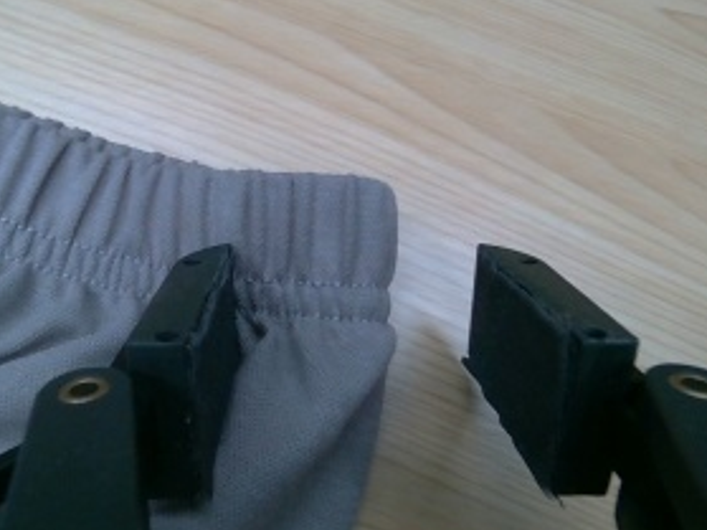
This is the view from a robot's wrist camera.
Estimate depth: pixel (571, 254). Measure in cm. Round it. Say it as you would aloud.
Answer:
Fourteen centimetres.
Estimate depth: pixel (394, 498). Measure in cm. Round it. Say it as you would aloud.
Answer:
Eleven centimetres.
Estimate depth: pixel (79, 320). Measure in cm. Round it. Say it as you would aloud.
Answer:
Nine centimetres.
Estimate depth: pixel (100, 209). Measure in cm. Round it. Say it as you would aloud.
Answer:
Ten centimetres.
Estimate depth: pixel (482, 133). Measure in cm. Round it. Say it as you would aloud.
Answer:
Fourteen centimetres.
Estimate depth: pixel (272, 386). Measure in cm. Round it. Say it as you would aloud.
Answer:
Nine centimetres.
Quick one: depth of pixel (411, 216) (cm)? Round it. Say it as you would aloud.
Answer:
Thirteen centimetres.
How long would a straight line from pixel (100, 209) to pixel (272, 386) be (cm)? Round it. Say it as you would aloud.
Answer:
Five centimetres.
